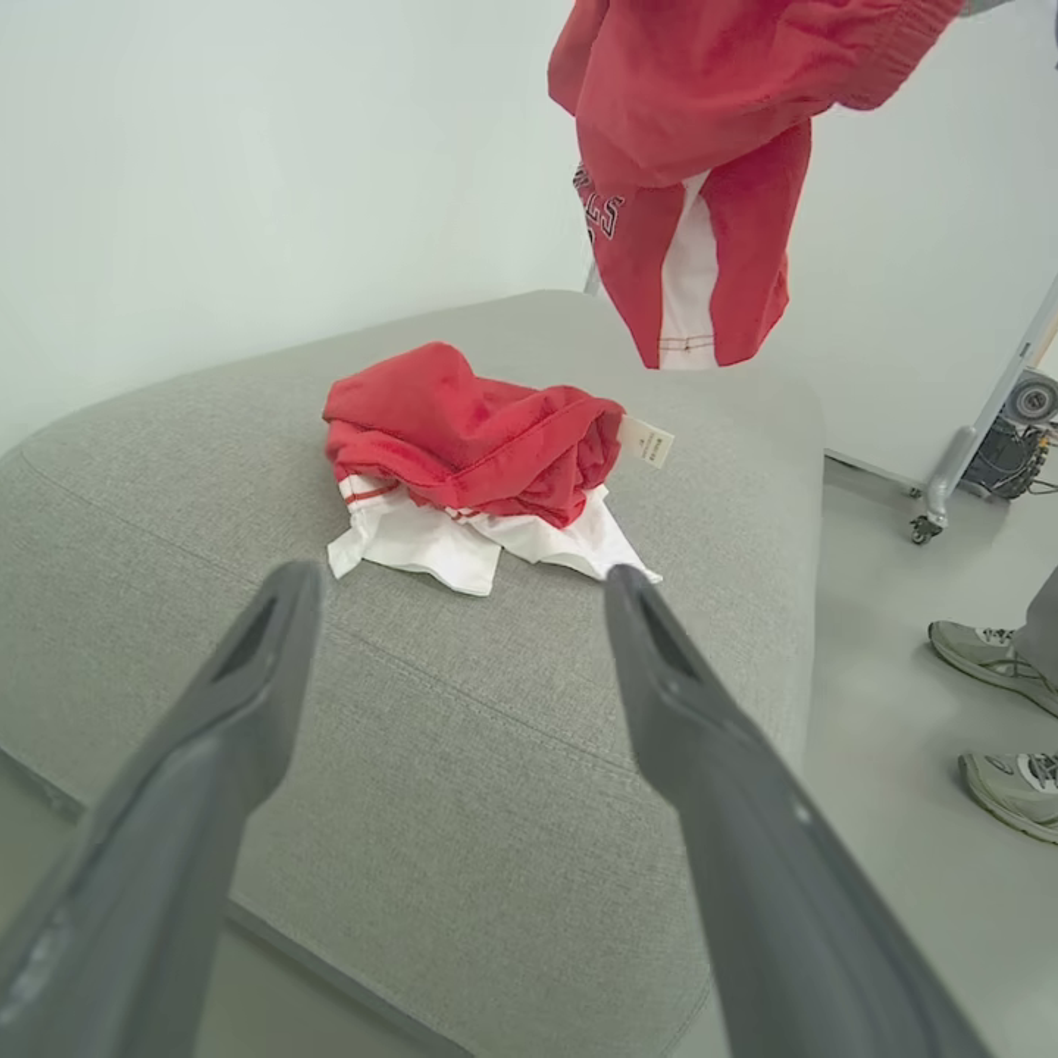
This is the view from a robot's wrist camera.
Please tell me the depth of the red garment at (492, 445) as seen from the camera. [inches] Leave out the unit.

14.6

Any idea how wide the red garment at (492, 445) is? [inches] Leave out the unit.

2.9

